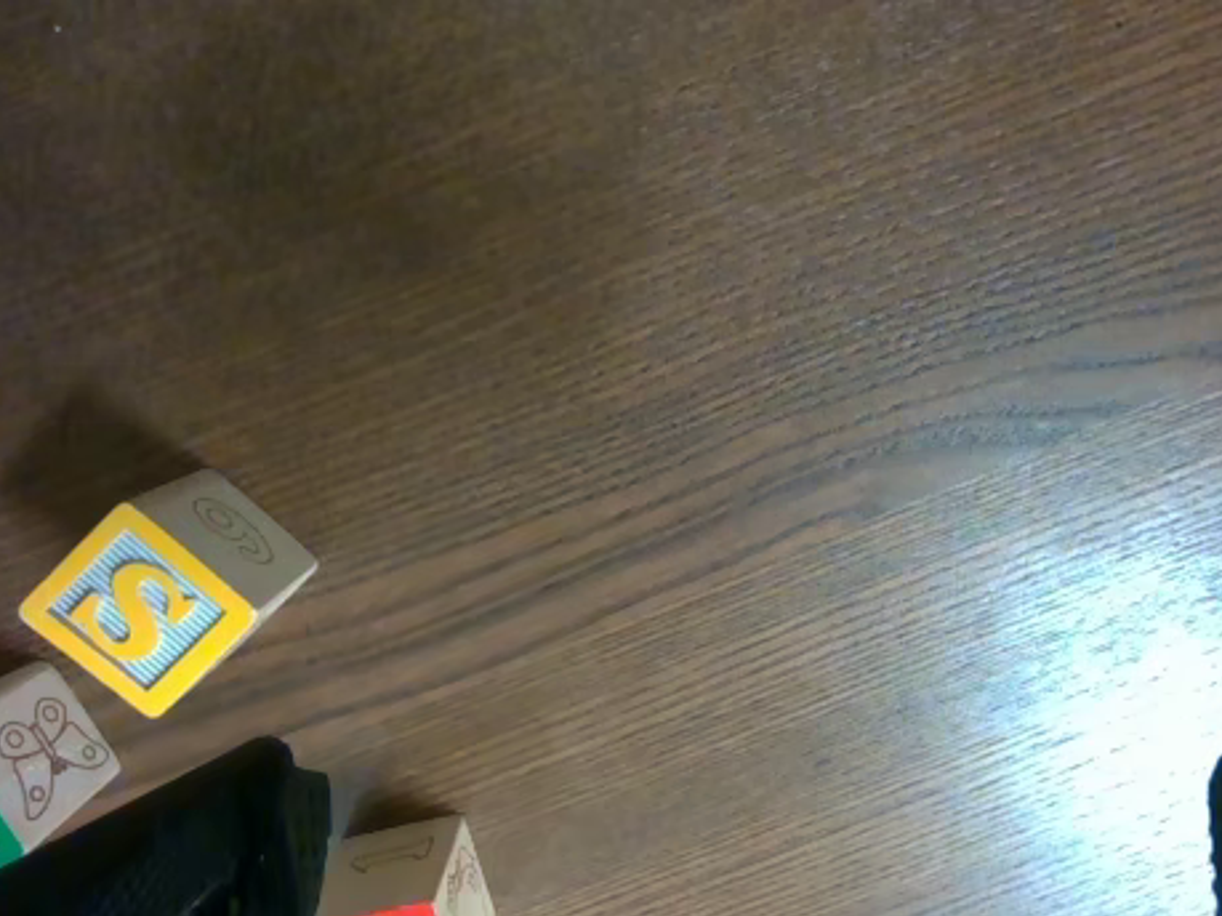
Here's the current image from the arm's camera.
[request] will need to grip the yellow block, how wide is it
[reply] roughly 1.2 inches
